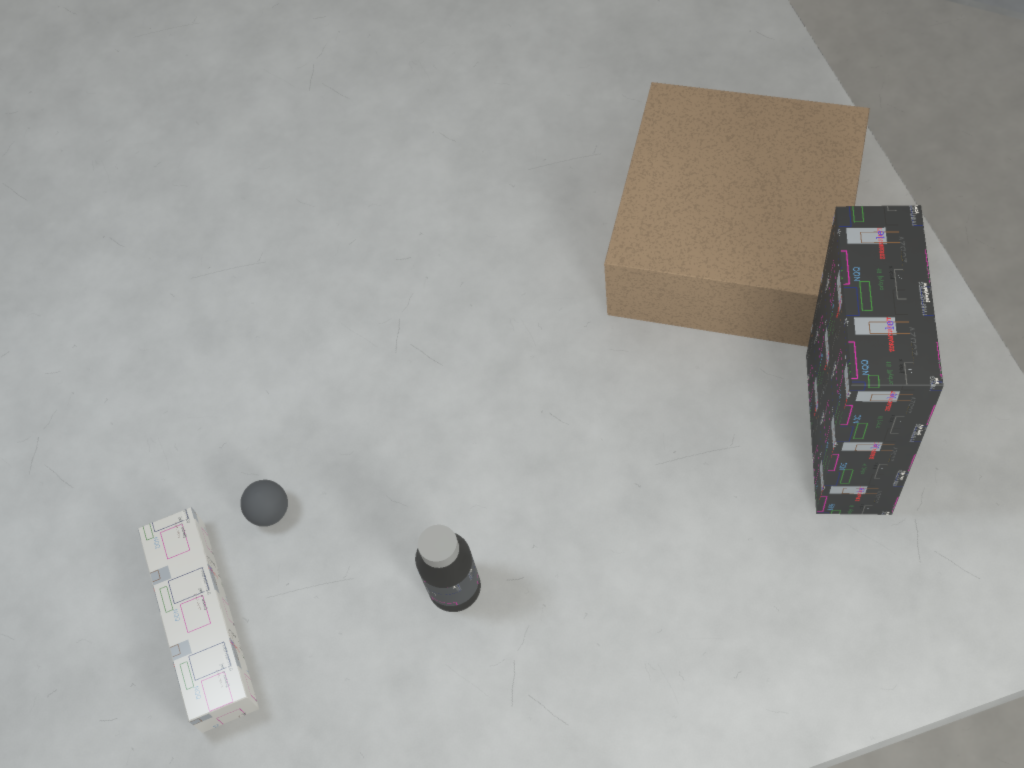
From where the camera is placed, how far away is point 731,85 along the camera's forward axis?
127.5cm

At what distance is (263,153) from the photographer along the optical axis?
1.293m

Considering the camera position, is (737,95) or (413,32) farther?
(413,32)

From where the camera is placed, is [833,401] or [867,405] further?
[833,401]

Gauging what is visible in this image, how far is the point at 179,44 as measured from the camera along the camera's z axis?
138.2 cm

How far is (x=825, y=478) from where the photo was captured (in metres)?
0.982

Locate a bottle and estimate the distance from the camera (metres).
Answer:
(447,569), 0.966 metres

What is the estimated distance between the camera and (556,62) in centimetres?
131.4

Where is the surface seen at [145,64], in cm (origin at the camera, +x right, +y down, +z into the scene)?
(-39.8, -34.7, 137.2)

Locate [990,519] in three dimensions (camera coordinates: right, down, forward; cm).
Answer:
(38.7, 11.0, 102.4)

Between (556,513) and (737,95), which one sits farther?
(737,95)

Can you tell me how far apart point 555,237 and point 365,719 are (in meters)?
0.481

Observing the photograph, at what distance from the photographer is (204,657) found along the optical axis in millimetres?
995

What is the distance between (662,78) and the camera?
128.9cm

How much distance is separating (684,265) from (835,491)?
8.96 inches

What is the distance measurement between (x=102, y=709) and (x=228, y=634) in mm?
124

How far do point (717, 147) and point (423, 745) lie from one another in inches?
22.58

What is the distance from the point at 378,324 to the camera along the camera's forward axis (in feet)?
3.858
